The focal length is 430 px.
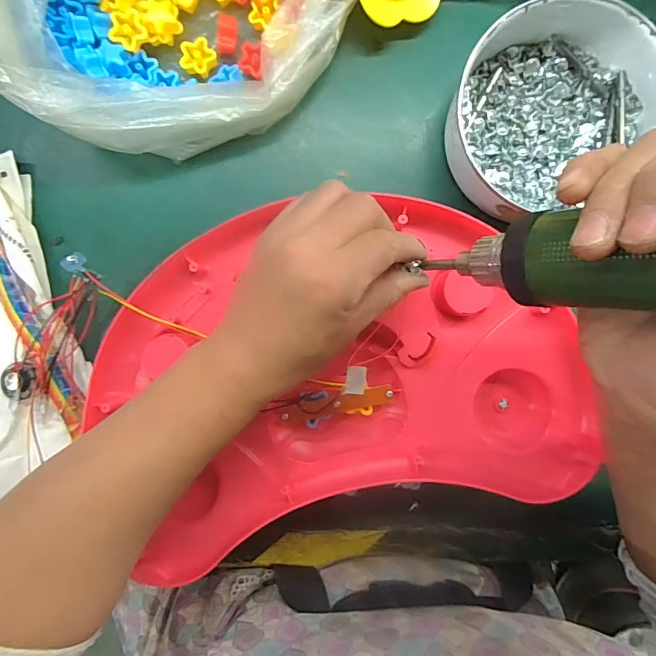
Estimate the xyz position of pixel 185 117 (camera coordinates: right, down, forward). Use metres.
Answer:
(-0.097, -0.144, 0.293)

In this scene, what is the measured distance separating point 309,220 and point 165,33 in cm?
21.1

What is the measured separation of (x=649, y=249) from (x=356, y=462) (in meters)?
0.222

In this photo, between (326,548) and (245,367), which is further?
(326,548)

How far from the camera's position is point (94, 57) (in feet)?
0.959

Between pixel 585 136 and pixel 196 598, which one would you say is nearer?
pixel 585 136

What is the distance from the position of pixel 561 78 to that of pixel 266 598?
0.440m

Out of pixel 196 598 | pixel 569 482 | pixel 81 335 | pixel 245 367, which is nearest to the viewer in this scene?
pixel 245 367

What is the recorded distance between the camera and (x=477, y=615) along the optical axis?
8.93 inches

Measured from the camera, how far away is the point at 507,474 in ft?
0.963

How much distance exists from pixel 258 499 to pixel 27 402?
186 mm

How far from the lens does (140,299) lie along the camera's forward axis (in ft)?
0.946

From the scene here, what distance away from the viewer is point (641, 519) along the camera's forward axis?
0.248 meters

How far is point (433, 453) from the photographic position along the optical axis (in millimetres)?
298

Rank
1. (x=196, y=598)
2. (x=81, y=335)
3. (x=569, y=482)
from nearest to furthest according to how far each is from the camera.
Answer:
(x=569, y=482) → (x=81, y=335) → (x=196, y=598)

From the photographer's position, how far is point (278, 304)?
0.207 m

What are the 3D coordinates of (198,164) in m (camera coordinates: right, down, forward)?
(-0.100, -0.128, 0.334)

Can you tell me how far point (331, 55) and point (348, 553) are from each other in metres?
0.373

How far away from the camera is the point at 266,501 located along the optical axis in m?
0.294

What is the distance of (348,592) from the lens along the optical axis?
30.5 centimetres

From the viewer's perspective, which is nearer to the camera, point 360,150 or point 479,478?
point 479,478

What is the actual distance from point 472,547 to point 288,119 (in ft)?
1.175

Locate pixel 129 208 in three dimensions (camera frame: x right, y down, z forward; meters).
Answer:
(-0.153, -0.092, 0.332)
